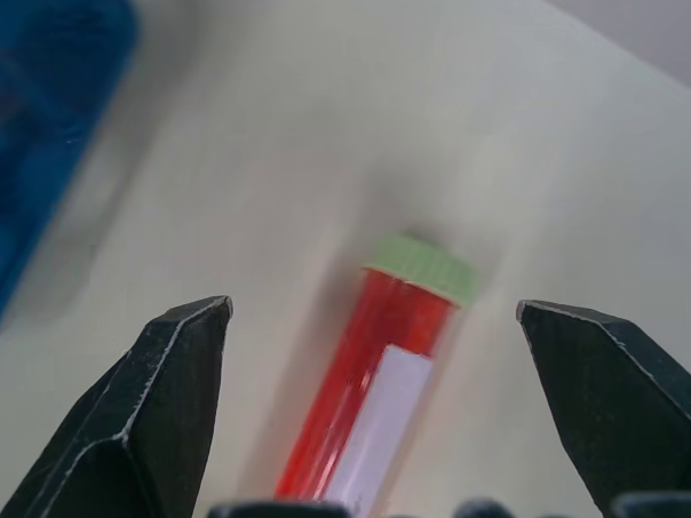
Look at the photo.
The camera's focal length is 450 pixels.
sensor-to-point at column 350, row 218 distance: 15.8 cm
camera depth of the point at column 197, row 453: 7.5 cm
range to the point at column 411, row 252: 15.6 cm
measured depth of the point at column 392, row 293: 15.2 cm
